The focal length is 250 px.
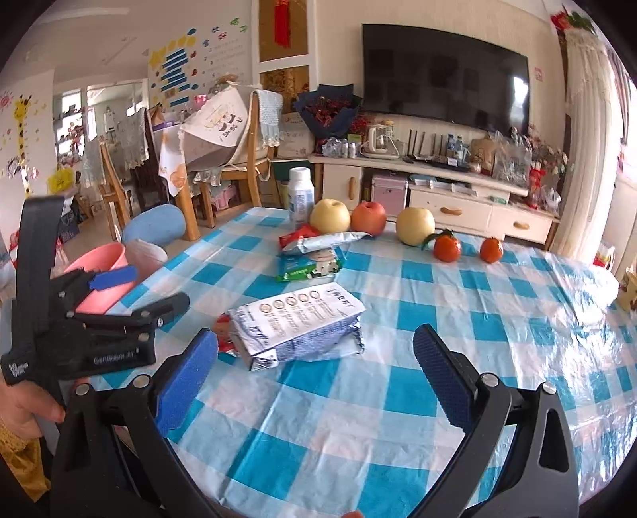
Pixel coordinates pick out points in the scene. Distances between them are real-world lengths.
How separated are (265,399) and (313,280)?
8.10 inches

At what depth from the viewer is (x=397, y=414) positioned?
192 millimetres

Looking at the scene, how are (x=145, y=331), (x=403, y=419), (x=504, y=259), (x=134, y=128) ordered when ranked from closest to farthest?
(x=145, y=331) < (x=403, y=419) < (x=504, y=259) < (x=134, y=128)

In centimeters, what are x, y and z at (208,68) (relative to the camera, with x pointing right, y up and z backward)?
(-97.8, 175.6, -155.7)

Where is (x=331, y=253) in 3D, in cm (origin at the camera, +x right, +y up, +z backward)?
(2.7, 1.0, -38.5)

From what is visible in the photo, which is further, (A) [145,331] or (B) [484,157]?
(B) [484,157]

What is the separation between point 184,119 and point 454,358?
76.83 inches

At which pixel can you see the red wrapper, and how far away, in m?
(223, 333), 0.267 m

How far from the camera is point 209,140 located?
1.145 meters

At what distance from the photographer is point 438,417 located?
0.181 meters

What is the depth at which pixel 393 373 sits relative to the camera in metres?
0.234

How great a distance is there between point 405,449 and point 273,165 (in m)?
1.759

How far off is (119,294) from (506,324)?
63.4 centimetres

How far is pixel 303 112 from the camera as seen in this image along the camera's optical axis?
4.471ft

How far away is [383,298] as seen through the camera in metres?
0.341

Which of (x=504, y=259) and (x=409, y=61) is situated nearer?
(x=504, y=259)

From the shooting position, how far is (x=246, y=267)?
1.357ft

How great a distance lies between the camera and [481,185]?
1221 millimetres
